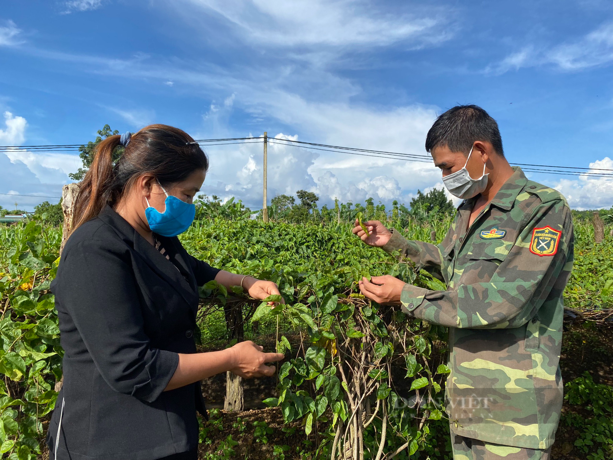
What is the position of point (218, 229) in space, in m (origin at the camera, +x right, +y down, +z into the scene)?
(-1.28, -0.01, 5.54)

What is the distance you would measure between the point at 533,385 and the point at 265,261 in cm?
134

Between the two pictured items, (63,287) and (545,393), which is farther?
(545,393)

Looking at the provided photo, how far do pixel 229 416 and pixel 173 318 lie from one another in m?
2.51

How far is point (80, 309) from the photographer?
1.06 meters

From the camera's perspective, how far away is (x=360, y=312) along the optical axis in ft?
5.62

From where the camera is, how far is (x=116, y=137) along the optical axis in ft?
4.60

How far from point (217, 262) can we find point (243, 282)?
1.66 meters

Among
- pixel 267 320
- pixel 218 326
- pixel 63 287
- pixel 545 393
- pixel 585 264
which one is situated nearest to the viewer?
pixel 63 287

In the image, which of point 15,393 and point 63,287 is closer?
point 63,287

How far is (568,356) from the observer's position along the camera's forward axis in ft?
15.7

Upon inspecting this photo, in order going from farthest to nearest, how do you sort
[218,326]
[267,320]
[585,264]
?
[585,264]
[218,326]
[267,320]

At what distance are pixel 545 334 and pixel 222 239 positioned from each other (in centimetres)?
412

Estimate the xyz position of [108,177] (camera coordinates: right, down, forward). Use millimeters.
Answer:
(-693, -183, 1332)

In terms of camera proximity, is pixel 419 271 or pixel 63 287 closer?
pixel 63 287

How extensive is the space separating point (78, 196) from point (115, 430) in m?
0.80

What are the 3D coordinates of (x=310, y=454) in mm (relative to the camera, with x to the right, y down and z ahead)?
(30, 1534, 2607)

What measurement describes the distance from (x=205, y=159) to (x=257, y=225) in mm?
5074

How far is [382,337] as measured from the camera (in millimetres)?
1789

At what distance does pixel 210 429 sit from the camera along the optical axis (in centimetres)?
303

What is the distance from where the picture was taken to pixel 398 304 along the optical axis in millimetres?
1634

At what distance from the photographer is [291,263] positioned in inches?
184

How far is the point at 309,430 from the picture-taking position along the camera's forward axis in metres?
1.65
